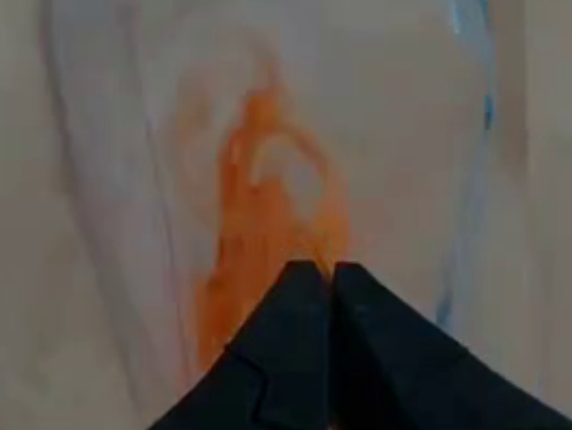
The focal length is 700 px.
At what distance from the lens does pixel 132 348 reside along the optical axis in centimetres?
26.0

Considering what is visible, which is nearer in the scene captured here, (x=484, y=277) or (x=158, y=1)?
(x=484, y=277)

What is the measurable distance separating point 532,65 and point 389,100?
0.065m

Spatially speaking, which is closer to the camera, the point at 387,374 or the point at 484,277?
the point at 387,374

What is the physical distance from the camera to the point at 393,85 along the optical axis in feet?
0.985

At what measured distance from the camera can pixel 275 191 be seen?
282 millimetres

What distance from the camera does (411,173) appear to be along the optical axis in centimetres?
28.6

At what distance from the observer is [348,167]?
0.287m

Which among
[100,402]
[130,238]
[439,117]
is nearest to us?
[100,402]

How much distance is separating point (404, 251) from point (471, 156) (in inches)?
1.99

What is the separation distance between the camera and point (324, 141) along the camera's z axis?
29.0 cm

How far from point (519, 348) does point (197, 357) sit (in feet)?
0.388

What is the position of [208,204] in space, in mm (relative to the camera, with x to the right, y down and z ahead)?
(-31, -5, 280)

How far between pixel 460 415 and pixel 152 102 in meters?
0.252

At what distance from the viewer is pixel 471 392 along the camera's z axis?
0.067 m

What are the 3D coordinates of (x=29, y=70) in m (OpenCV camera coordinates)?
(-0.113, -0.064, 0.299)

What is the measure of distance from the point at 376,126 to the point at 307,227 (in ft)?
0.177

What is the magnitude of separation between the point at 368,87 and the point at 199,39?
0.253 ft

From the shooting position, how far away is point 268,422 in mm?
62

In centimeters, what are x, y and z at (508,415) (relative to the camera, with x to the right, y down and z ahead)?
(1.9, 1.7, 6.2)

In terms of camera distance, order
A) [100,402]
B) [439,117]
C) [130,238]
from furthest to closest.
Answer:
1. [439,117]
2. [130,238]
3. [100,402]

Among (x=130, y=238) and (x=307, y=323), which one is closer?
(x=307, y=323)

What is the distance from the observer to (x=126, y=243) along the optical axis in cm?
27.3
